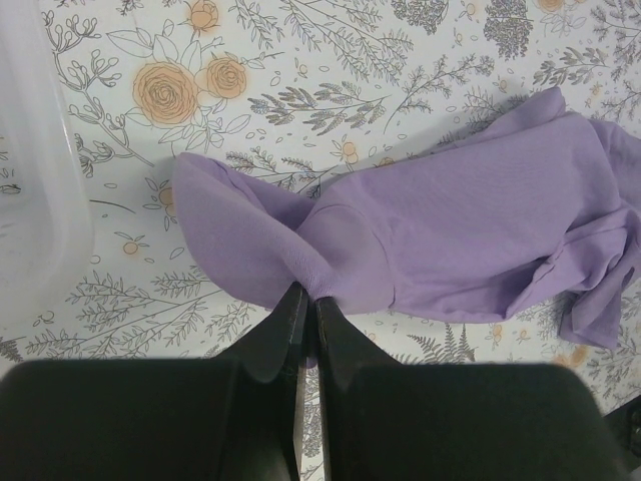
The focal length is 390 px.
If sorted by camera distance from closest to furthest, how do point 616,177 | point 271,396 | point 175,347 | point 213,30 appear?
point 271,396
point 213,30
point 175,347
point 616,177

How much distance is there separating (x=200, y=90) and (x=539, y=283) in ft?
1.07

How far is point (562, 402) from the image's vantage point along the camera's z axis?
0.03 metres

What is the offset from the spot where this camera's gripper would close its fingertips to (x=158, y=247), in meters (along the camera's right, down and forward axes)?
(-0.103, -0.016, 0.116)

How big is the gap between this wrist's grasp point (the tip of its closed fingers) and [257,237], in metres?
0.04

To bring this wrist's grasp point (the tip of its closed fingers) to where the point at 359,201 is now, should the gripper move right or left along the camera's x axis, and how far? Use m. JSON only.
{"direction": "right", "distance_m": 0.036}

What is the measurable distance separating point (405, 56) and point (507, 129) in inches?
4.10

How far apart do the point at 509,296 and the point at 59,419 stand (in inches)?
15.02

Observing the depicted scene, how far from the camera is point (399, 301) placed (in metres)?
0.32

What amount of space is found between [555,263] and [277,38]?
31.5 centimetres

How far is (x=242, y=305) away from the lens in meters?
0.30

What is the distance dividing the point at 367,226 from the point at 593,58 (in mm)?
325

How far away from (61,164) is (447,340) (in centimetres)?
35.3

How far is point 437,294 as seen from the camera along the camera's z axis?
0.34 m

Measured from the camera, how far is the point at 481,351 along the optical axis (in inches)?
16.10

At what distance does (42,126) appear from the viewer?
5.64 inches

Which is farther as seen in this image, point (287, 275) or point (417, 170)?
point (417, 170)

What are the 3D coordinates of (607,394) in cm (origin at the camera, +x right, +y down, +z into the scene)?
(39.7, 20.2, 52.3)

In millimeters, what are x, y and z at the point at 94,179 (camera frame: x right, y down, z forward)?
(-136, -40, 243)

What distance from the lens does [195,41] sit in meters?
0.25

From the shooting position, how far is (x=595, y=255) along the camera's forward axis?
38.1 centimetres

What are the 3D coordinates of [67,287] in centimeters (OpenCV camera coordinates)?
(-9.8, 1.7, 15.5)

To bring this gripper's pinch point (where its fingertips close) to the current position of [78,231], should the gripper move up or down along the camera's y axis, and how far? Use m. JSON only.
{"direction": "up", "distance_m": 0.023}

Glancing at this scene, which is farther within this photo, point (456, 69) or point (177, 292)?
point (456, 69)

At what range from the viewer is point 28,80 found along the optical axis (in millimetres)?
140

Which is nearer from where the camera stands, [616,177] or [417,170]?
[417,170]

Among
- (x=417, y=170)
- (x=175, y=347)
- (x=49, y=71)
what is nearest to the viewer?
(x=49, y=71)
